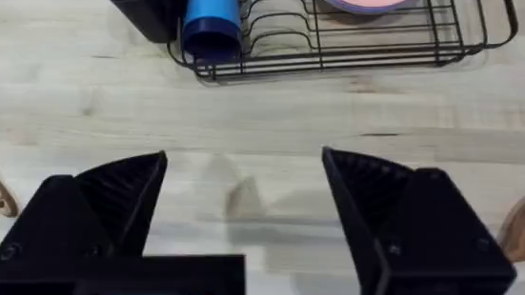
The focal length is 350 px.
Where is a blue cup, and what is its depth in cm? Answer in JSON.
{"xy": [212, 24], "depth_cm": 40.9}
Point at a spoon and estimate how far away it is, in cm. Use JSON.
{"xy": [519, 231], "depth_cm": 41.9}
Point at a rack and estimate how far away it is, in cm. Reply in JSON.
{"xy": [304, 36], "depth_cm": 50.2}
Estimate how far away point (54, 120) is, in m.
0.494
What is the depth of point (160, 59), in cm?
50.7
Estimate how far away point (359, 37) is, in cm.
49.7
